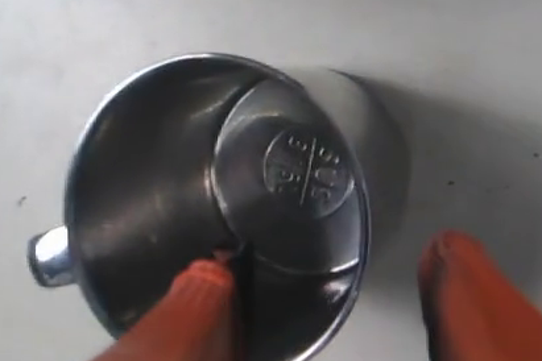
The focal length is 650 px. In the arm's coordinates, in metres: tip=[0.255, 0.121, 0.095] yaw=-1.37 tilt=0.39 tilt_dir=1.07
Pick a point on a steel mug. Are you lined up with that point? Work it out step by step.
Steel mug: pixel (218, 206)
Going straight down, the gripper lands at: (436, 171)
Offset right in the picture ≈ -0.072 m
Offset up in the picture ≈ -0.014 m
Picture right, in the arm's axes = (cos(yaw), sin(yaw)) = (cos(-1.37), sin(-1.37)) = (0.199, -0.980)
Picture up, in the arm's axes = (-sin(yaw), cos(yaw)) = (0.980, 0.199)
Move = offset right * picture right + offset up * picture up = -0.072 * (0.199, -0.980) + (-0.014) * (0.980, 0.199) = (-0.028, 0.068) m
Target = tip + move = (0.255, 0.121) + (-0.028, 0.068) = (0.227, 0.189) m
Distance to move = sqrt((-0.028)^2 + 0.068^2) = 0.074 m
Lined up (within 0.02 m)? 0.074 >= 0.02, so no
